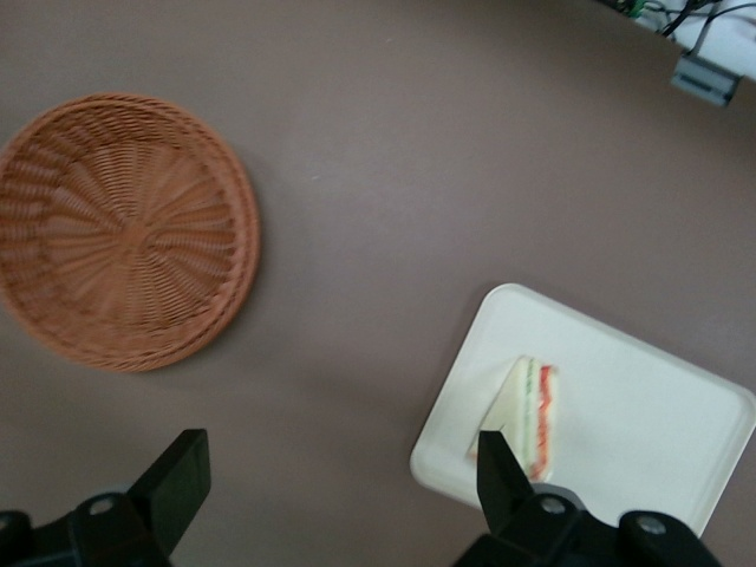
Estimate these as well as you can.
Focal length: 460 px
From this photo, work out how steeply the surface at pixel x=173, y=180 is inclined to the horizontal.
around 1 deg

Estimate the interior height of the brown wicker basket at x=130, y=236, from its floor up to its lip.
around 4.3 cm

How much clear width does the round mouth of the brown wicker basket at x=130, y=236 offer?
around 27.1 cm

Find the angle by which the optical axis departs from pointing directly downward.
around 3 deg

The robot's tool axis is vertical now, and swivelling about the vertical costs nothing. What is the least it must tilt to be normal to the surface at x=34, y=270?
around 53 deg

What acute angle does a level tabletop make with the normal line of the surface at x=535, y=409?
around 40 deg

